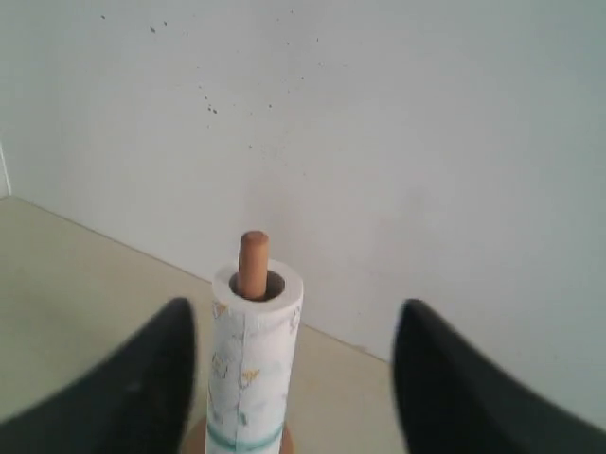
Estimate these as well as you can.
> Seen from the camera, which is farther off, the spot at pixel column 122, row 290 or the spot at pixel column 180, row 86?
the spot at pixel column 122, row 290
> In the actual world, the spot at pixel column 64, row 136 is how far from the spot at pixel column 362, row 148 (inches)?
21.9 inches
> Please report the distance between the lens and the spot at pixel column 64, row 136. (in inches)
32.6 inches
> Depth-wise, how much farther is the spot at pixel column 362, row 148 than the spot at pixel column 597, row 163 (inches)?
4.3 inches
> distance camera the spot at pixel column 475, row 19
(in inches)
18.0 inches
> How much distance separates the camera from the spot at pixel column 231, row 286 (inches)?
16.6 inches
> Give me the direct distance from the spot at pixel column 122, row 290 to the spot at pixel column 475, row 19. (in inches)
26.2 inches
